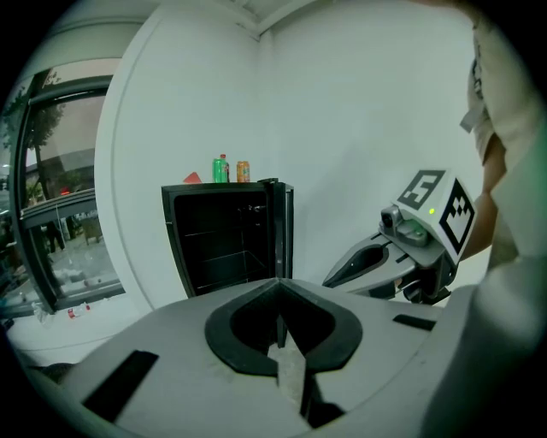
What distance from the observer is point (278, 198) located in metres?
0.461

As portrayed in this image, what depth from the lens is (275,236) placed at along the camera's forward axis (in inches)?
19.57

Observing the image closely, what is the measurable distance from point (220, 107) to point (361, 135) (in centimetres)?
82.6

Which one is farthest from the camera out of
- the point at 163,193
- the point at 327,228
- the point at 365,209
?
the point at 327,228

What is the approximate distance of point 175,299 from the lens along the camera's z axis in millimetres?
590

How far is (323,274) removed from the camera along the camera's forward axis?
809 millimetres

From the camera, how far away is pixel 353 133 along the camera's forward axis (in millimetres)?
555

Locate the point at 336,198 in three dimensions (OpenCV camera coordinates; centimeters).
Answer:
(33.2, -10.7, 68.5)

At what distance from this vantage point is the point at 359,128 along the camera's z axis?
0.530 meters

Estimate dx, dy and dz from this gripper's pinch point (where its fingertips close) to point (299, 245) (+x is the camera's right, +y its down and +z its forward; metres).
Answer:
(0.152, 0.140, 0.791)

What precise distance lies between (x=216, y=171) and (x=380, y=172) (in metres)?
0.765

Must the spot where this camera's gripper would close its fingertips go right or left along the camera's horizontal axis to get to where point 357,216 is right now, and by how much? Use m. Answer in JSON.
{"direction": "right", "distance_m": 0.421}

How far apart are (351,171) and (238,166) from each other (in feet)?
1.909

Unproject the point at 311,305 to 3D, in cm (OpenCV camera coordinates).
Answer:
(2.1, 5.4, 6.9)

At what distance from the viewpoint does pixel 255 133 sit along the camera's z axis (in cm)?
80.9

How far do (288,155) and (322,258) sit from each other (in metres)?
0.731

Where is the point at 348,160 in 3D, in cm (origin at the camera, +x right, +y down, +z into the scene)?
(37.9, -30.7, 60.6)

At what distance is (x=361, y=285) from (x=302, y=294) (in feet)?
0.244

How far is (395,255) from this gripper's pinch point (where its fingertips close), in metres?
0.127

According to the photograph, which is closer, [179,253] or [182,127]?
[179,253]

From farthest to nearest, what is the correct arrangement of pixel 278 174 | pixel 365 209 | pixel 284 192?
pixel 278 174, pixel 365 209, pixel 284 192

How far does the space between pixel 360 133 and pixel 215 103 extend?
2.781ft

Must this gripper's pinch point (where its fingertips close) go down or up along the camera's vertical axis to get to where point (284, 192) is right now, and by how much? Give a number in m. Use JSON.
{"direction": "up", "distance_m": 0.143}

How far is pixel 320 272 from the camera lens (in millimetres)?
823

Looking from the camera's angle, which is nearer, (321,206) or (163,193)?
(163,193)

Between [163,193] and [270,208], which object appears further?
[270,208]

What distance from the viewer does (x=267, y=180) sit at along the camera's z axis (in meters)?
0.464
